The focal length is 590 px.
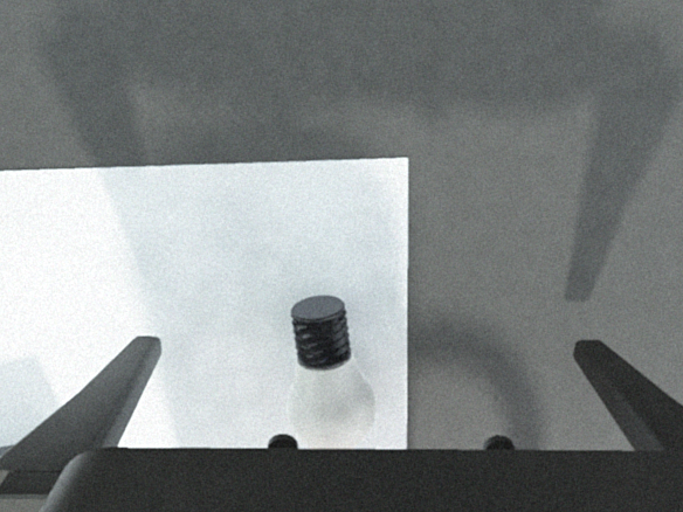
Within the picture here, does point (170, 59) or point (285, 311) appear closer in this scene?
point (170, 59)

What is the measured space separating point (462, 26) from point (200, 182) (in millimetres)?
72

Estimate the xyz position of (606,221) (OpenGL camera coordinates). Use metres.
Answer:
(0.066, 0.009, -0.147)

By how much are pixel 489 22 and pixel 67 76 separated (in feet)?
0.32

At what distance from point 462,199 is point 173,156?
0.07 meters

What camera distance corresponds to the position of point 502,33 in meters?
0.13

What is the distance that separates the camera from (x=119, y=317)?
0.523ft

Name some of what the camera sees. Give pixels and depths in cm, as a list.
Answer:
- bulb (328, 379): 14.3 cm

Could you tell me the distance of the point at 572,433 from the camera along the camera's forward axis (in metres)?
0.17

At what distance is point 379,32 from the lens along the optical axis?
0.434 ft

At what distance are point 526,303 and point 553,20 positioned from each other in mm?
70

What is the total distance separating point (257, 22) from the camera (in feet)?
0.43

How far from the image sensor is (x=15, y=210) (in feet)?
0.49

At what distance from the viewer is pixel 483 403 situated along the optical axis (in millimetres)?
168

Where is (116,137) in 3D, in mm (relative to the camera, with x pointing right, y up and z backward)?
(-55, 29, -142)

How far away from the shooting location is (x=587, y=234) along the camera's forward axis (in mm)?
149
